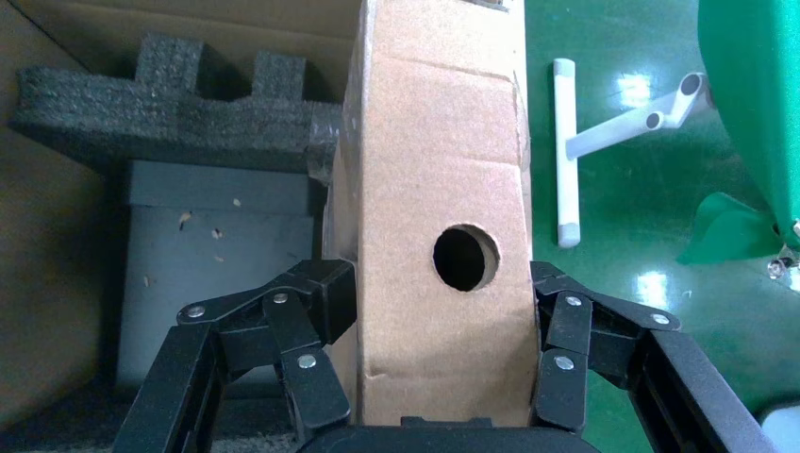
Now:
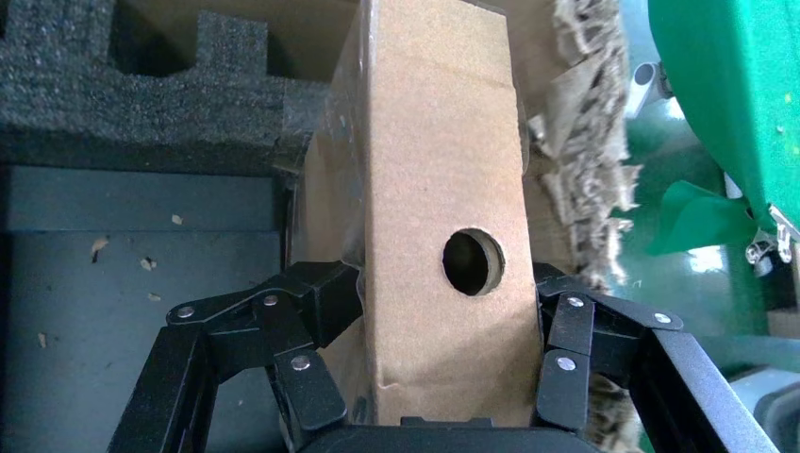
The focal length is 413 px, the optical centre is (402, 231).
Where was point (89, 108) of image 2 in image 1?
[181, 124]
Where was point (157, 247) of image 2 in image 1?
[223, 222]
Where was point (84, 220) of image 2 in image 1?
[175, 199]
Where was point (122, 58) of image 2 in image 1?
[204, 90]
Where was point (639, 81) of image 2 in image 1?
[685, 91]
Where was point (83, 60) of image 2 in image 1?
[179, 92]
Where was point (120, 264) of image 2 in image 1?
[197, 233]
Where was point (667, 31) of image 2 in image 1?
[711, 42]
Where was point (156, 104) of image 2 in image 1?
[224, 120]
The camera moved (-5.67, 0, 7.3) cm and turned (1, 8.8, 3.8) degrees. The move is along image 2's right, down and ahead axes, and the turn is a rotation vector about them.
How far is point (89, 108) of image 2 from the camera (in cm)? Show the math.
In image 1: (181, 124)
Lens distortion: small
Corrected for the turn = (181, 124) rotated by (-1, -8.8, -3.8) degrees = (85, 140)
Shift in y = 140 - 108 = 32 px
Pixels from centre = 140 - 231 = -91 px
Depth = (focal length × move down - pixels from centre × move ahead) / shift = (413 × 0 - (-91) × 7.3) / 32 = (0 - (-664.3)) / 32 = 664.3 / 32 = 20.8 cm
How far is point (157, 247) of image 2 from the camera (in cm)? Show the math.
In image 1: (223, 222)
Lens distortion: small
Corrected for the turn = (223, 222) rotated by (-1, -8.8, -3.8) degrees = (142, 244)
Shift in x = 142 - 157 = -15 px
Pixels from centre = 142 - 402 = -260 px
Depth = (focal length × move right - pixels from centre × move ahead) / shift = (413 × (-5.67) - (-260) × 7.3) / (-15) = (-2341.71 - (-1898)) / (-15) = -443.71 / (-15) = 29.6 cm
